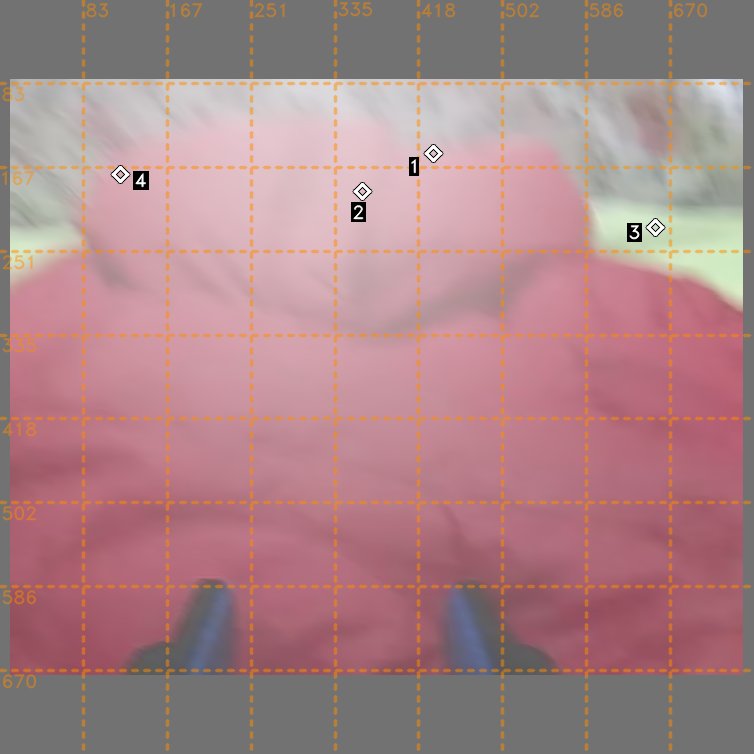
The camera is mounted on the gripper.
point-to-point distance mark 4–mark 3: 30.6 cm.
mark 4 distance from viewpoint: 28.7 cm.
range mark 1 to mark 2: 3.9 cm.
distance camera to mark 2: 27.0 cm.
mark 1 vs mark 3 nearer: Mark 1.
